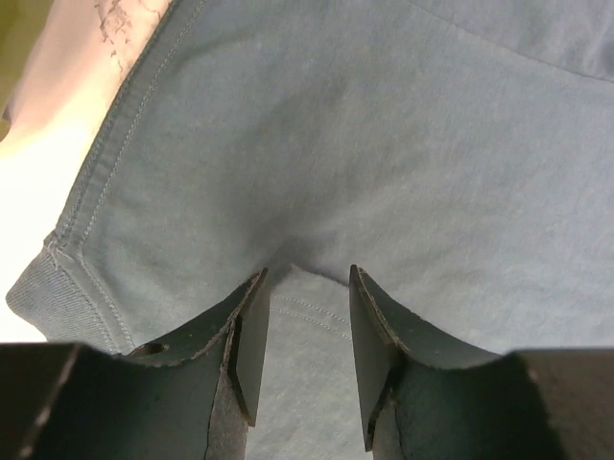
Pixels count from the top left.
Depth reading at the point at (318, 398)? From the viewpoint of this photo, the point at (318, 398) is 184 millimeters away.
Please verify whether the lens is less than 200 millimeters from the point at (343, 64). yes
What's the distance to the point at (487, 22) from the camera position? In camera coordinates, the point at (487, 22) has a depth of 162 millimeters.
What's the length of the vector from the point at (343, 64) to the point at (487, 22)? In the real scene, the point at (343, 64) and the point at (487, 22) are separated by 68 millimeters, point to point.
please estimate depth for the point at (406, 44) By my estimate, the point at (406, 44) is 158 millimeters from the camera.
how far the point at (298, 340) from the point at (406, 44) Straight-line distance, the point at (298, 340) to the point at (406, 44): 139 millimeters.
Where along the depth axis is the point at (402, 165), counting from the camera? From where the picture was taken, the point at (402, 165) is about 168 millimeters away.
